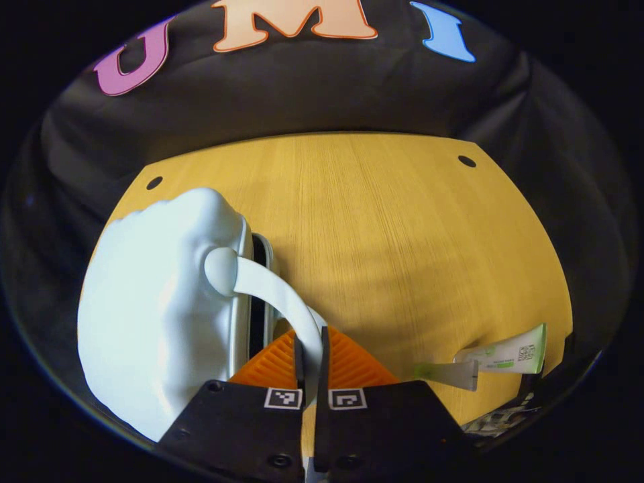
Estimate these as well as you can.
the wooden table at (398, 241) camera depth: 31.9 centimetres
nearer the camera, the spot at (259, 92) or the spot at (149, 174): the spot at (259, 92)
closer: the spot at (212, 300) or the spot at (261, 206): the spot at (212, 300)
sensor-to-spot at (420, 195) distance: 37.1 centimetres
